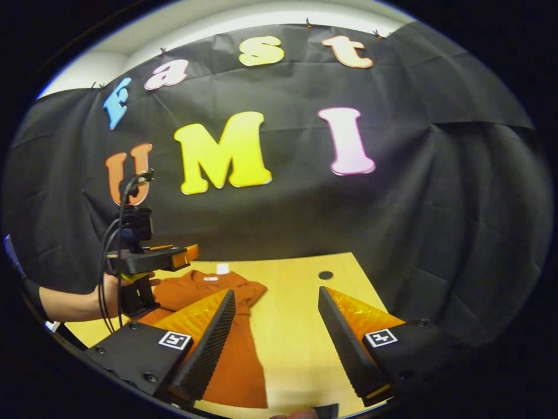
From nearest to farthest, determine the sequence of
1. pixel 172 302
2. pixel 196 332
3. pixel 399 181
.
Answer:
pixel 196 332, pixel 172 302, pixel 399 181

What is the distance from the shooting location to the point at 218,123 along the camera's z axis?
0.62 meters

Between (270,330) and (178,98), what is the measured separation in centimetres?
101.2

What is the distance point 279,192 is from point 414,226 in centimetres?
64.8

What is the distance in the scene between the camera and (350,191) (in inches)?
26.69

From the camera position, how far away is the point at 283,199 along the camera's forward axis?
67.9cm

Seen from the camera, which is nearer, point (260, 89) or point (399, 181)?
point (260, 89)

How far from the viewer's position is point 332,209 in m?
0.70

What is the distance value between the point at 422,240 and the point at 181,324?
97.7 centimetres

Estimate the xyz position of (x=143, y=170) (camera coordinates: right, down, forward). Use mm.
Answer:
(-595, -202, 651)

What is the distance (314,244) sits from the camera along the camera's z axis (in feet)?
2.46

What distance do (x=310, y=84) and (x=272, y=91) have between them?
0.16 m

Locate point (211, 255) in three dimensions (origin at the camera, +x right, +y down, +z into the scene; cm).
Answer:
(-30.0, 23.4, 77.4)

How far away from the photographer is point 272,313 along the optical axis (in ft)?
1.50

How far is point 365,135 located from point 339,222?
40.6 cm

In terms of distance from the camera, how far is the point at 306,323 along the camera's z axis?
400 millimetres

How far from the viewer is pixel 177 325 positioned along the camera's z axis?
78 millimetres

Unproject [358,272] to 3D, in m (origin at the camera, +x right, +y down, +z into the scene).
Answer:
(0.293, 0.256, 0.602)

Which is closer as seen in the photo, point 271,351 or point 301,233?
point 271,351

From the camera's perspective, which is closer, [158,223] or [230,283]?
[230,283]

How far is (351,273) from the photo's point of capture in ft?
1.98

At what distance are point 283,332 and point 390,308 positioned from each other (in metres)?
0.82

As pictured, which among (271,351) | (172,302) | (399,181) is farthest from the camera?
(399,181)
